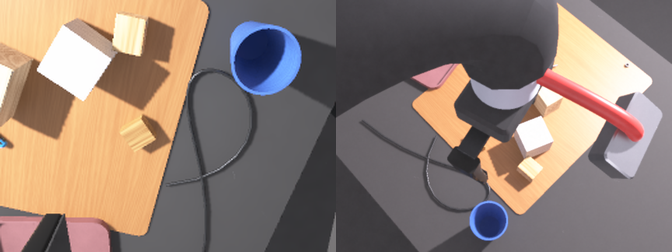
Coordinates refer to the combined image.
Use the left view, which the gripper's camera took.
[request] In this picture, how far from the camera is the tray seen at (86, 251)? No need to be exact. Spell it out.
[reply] fifty-nine centimetres
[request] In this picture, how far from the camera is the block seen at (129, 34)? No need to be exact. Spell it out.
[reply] forty-four centimetres
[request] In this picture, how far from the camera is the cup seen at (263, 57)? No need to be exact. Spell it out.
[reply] forty-five centimetres
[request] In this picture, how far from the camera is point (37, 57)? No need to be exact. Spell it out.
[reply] forty-eight centimetres
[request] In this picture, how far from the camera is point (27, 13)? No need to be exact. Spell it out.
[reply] forty-six centimetres
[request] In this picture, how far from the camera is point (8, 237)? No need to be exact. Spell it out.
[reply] fifty-nine centimetres
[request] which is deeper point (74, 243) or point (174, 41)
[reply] point (74, 243)
